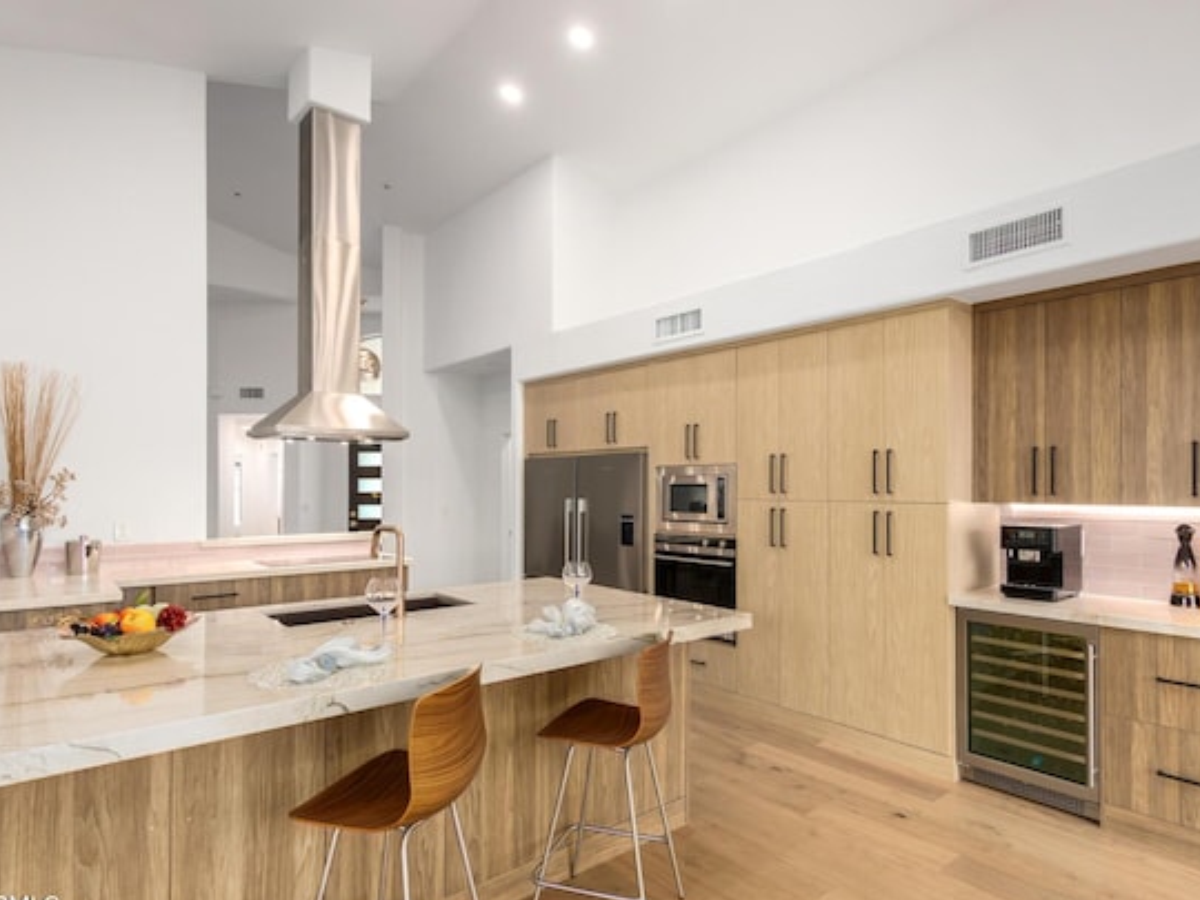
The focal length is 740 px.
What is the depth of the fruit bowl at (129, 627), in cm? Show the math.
Edge pixels: (62, 636), (193, 613)
Real span: about 36.1 cm
Apparent span = sqrt((193 - 62)^2 + (636 - 613)^2) = 133 px
Depth = focal length * real span / apparent span = 740 * 36.1 / 133 = 200.9 cm
